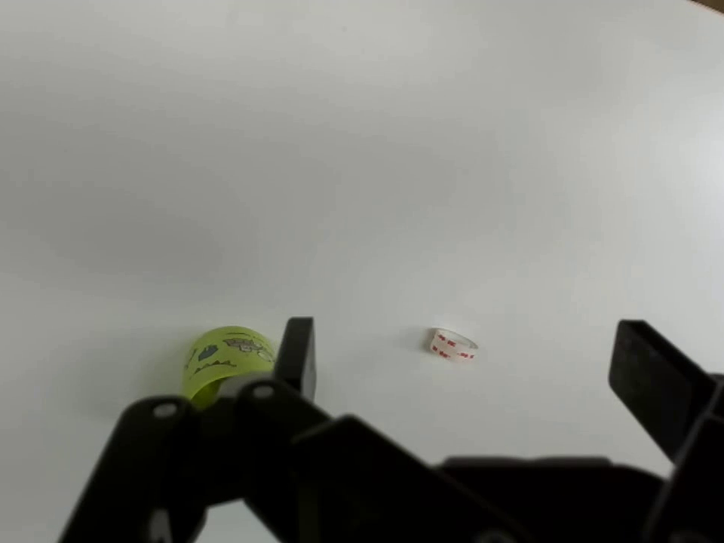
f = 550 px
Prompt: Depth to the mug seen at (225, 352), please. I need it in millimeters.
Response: Approximately 445 mm.

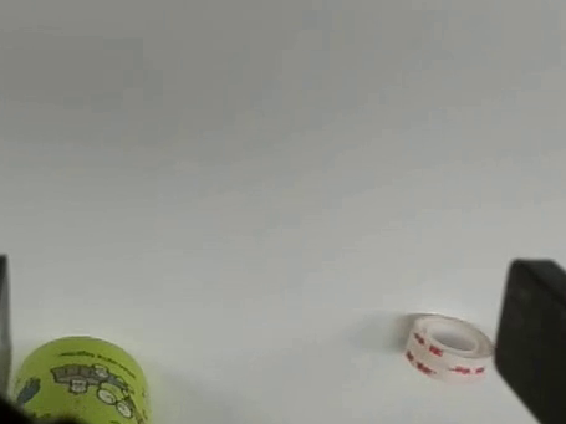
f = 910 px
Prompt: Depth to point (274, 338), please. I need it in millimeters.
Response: Approximately 551 mm.

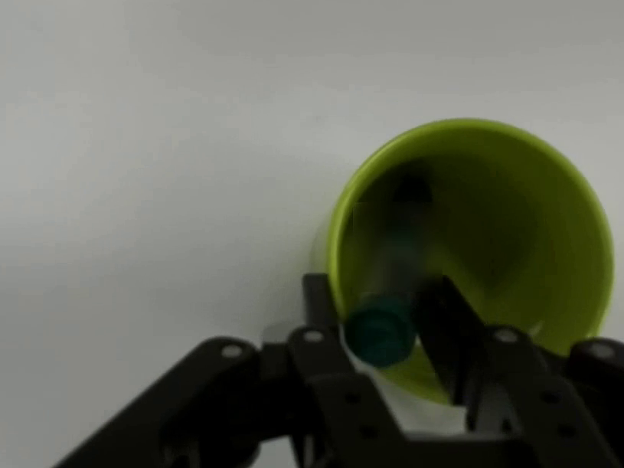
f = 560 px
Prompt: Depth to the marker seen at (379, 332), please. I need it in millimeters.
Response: Approximately 151 mm.

